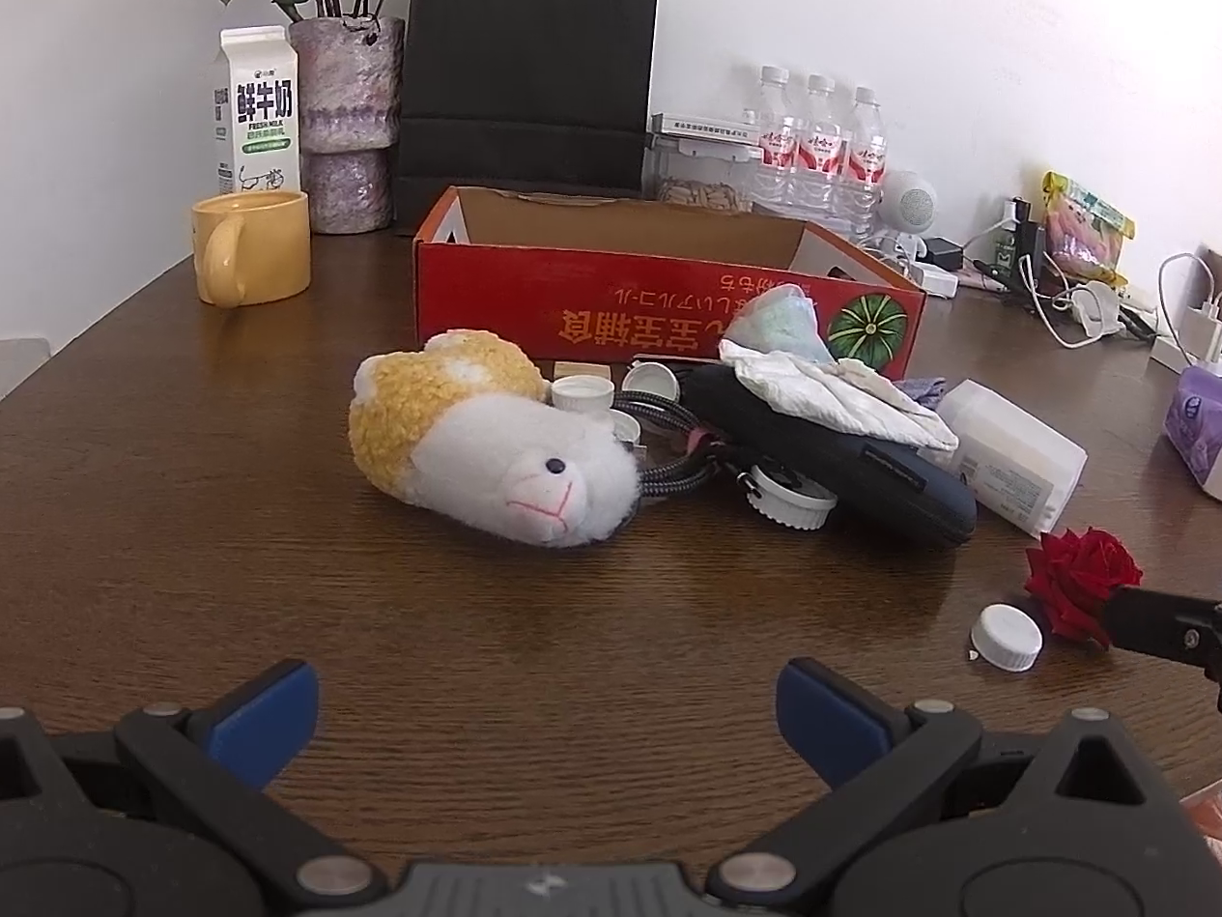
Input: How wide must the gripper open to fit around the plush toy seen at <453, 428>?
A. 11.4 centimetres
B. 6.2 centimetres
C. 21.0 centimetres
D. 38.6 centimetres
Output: A
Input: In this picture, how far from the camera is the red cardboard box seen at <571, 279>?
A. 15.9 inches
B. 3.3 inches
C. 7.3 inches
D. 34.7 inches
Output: A
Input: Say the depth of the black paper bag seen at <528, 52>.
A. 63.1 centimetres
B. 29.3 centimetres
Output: A
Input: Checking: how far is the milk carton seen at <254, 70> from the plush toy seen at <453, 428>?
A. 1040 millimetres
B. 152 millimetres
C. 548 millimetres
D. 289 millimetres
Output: C
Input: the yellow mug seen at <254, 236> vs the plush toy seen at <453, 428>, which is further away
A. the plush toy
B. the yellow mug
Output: B
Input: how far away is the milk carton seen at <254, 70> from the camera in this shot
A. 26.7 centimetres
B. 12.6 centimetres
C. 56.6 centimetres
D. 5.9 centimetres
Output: C
